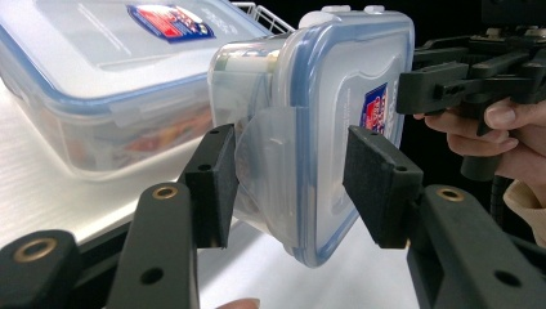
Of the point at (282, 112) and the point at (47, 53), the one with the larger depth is the point at (47, 53).
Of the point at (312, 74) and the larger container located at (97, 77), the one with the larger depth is the larger container located at (97, 77).
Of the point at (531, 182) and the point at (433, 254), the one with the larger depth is the point at (531, 182).
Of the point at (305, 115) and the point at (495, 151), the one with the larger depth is the point at (495, 151).
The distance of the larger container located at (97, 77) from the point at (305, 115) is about 5 inches.
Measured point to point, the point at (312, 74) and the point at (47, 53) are 6 inches apart.
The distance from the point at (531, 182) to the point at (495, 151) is 2 inches.
